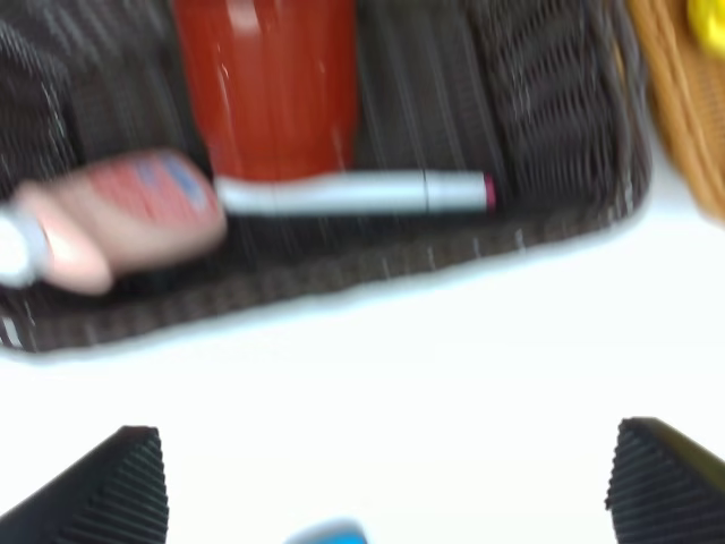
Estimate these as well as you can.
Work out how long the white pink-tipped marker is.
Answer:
That's around 13.8 centimeters.
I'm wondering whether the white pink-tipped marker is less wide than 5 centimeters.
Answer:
yes
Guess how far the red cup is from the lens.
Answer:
Depth: 29.8 centimeters.
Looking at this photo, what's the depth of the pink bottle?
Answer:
Maybe 29.6 centimeters.
